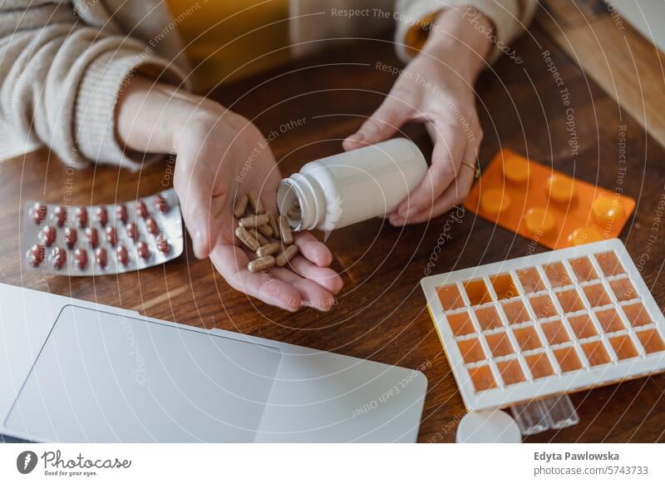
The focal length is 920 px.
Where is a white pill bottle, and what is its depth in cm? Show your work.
Position in the image: (352, 185)
Endpoints: (280, 211), (423, 160)
Size in the image = √((423 − 280)² + (211 − 160)²) = 152 px
Actual size ≈ 9.7 cm
Distance = focal length × actual size / size in the image = 920 × 9.7 / 152 = 58.7 cm
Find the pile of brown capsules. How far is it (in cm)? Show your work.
Position in the image: (263, 234)
Endpoints: (240, 195), (283, 266)
Size in the image = √((283 − 240)² + (266 − 195)²) = 83 px
Actual size ≈ 5.2 cm
Distance = focal length × actual size / size in the image = 920 × 5.2 / 83 = 57.6 cm
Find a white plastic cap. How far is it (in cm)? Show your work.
Position in the image: (488, 428)
Endpoints: (457, 427), (519, 428)
Size in the image = √((519 − 457)² + (428 − 427)²) = 62 px
Actual size ≈ 3.6 cm
Distance = focal length × actual size / size in the image = 920 × 3.6 / 62 = 53.4 cm
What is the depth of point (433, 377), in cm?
55.8
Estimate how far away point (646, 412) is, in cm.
54.3
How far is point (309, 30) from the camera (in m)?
0.71
